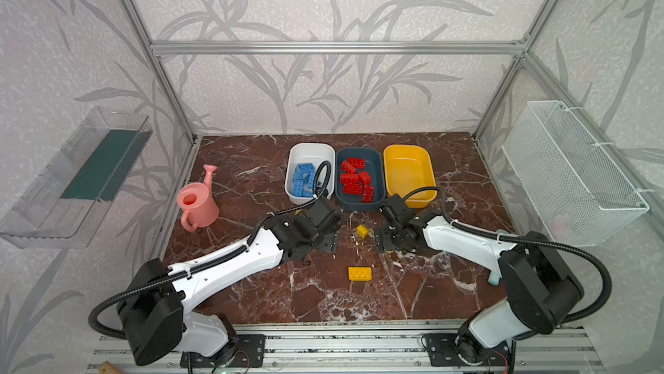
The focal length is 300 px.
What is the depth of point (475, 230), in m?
0.545
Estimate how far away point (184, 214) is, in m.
0.888
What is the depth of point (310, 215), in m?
0.614
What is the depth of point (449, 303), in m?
0.829
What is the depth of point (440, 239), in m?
0.604
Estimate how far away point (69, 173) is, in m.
0.682
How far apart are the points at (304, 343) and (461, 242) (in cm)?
48.5
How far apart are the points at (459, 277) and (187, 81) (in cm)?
108.7
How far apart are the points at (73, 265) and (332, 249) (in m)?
0.601
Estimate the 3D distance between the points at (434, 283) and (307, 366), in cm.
40.7
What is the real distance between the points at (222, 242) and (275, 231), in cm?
46.4
